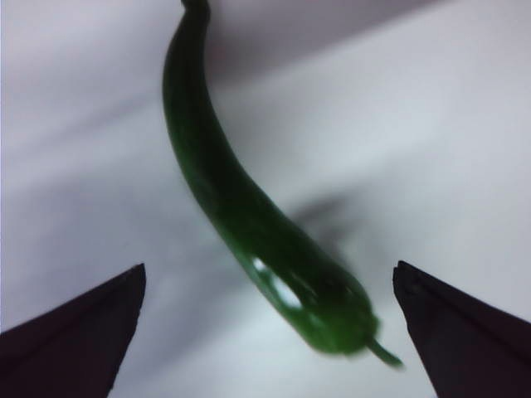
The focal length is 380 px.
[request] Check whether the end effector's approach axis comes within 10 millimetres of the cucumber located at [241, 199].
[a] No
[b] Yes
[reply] a
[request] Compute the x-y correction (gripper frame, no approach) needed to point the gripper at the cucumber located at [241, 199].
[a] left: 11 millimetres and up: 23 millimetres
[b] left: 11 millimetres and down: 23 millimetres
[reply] a
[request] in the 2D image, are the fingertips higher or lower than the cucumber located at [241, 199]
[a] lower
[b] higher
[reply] a
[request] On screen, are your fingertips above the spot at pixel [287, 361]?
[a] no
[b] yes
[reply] b
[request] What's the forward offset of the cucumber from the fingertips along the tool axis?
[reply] 16 millimetres
